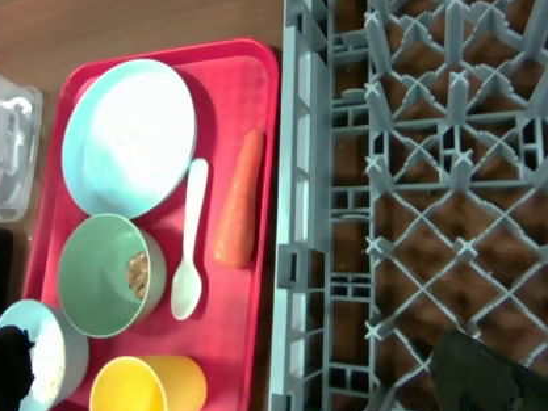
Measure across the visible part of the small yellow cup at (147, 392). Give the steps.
Real span ≈ 9.7 cm
Endpoints: (91, 392), (205, 392)
Span in the image = 205 - 91 = 114 px
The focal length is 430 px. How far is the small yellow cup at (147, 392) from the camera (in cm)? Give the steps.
Depth = focal length · real span / span in the image = 430 · 9.7 / 114 = 36.6 cm
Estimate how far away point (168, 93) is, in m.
0.470
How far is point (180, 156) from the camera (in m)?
0.440
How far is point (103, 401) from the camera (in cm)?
34.7
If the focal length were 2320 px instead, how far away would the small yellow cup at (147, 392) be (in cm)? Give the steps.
Depth = focal length · real span / span in the image = 2320 · 9.7 / 114 = 197.4 cm
